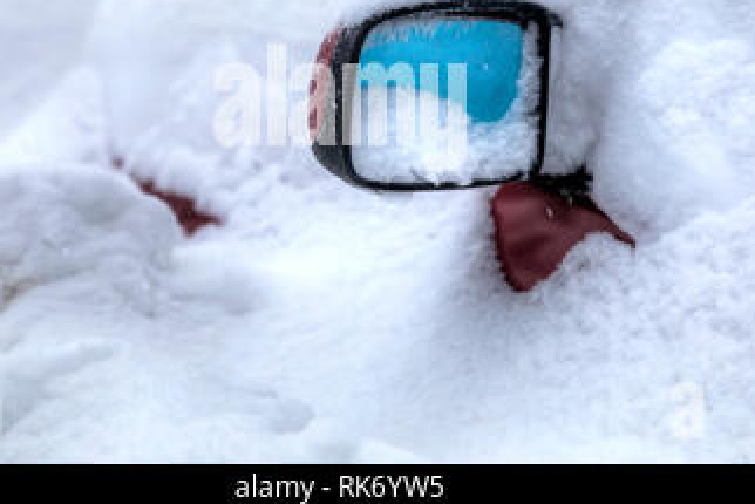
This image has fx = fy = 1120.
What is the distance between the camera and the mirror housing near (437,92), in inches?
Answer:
41.4
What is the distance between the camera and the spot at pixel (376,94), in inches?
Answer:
40.7
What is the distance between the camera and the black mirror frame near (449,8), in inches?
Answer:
40.4
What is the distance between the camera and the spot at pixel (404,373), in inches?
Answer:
43.2
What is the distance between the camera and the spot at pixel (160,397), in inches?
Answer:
42.8
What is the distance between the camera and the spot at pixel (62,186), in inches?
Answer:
52.7
